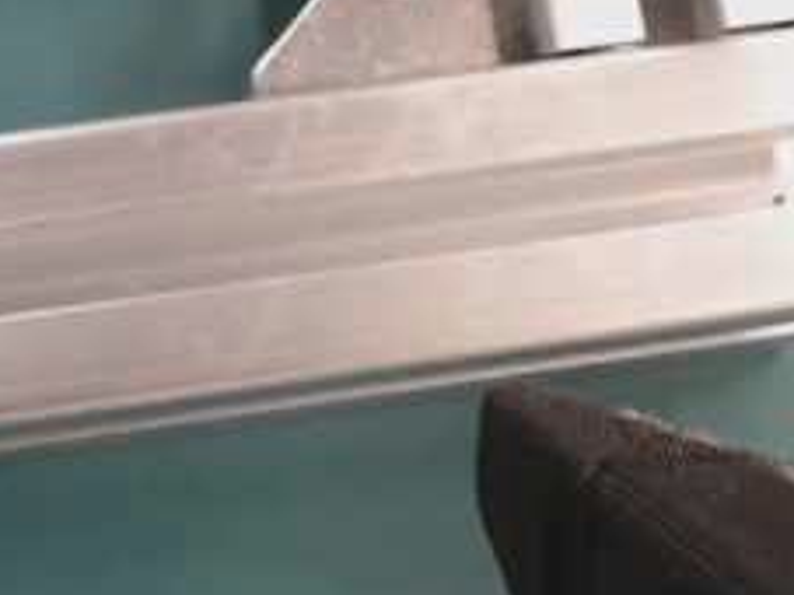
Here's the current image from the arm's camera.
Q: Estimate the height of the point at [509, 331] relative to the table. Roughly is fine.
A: It's 29 mm up.
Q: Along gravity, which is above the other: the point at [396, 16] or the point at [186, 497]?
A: The point at [396, 16] is higher.
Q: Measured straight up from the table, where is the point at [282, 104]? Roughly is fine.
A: Its height is 30 mm.
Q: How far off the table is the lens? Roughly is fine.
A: The camera is at 246 mm.
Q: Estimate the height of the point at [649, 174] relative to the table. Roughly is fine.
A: Its height is 25 mm.
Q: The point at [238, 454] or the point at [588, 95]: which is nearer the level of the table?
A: It's the point at [238, 454].
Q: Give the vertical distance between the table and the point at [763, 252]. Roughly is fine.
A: Its height is 29 mm.
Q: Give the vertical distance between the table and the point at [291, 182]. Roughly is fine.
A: Its height is 29 mm.
